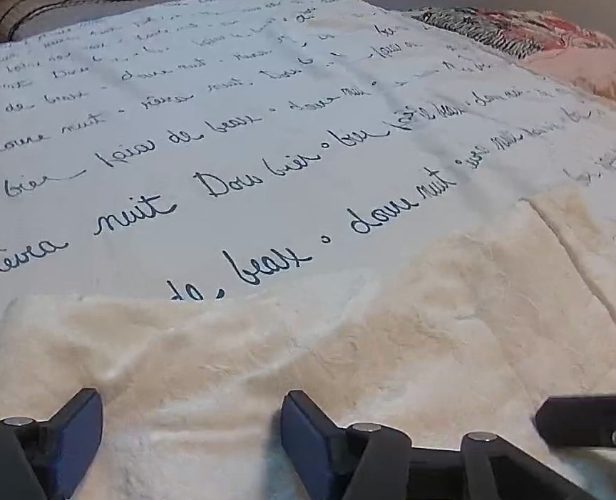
Input: How far is point (x=120, y=428) from me, looking through this camera? Use inches.
Output: 5.3 inches
Input: Could you figure out which of point (x=562, y=313) and point (x=63, y=182) is farther away?
Output: Point (x=63, y=182)
Input: From the camera, how far is point (x=17, y=457)? Use inches.
Output: 3.0 inches
Input: Is point (x=230, y=82) nearer the camera than point (x=478, y=261) is?
Output: No
Input: How far from the camera would you say point (x=523, y=1) is? Use inches.
Output: 72.4 inches
